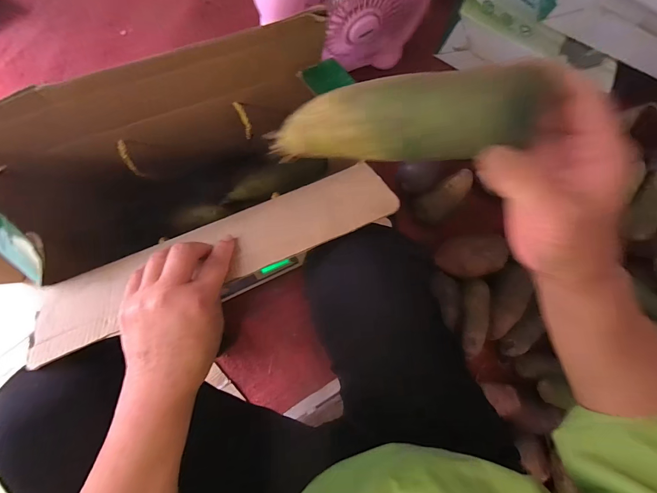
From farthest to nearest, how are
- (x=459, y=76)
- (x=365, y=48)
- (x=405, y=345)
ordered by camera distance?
(x=365, y=48) → (x=405, y=345) → (x=459, y=76)

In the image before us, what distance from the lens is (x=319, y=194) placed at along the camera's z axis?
1.153ft

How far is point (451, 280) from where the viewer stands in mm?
699

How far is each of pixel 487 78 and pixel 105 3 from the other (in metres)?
0.926

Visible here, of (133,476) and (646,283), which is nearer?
(133,476)

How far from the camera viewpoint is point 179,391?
264mm

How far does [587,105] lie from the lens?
17.1 centimetres

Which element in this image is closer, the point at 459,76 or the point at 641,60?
the point at 459,76

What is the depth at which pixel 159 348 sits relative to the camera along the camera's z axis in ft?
0.837

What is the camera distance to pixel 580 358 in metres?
0.259

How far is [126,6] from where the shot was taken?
29.86 inches

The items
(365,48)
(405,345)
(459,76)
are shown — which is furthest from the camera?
(365,48)

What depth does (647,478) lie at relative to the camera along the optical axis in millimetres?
210

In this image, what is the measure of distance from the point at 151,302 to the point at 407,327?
27.3 centimetres

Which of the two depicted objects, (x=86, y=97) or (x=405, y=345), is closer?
(x=86, y=97)

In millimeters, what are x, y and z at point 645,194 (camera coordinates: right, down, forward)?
(663, -109, 660)

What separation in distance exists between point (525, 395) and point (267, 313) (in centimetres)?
56.7

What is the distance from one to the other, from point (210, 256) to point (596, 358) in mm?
321

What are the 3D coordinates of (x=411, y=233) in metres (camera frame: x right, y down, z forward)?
(0.190, -0.032, 0.752)

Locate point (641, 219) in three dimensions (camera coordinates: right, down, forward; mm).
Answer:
(641, -56, 648)

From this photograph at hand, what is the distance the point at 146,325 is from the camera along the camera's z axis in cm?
25.5

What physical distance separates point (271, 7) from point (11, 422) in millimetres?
564

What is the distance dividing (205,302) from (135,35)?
29.71 inches
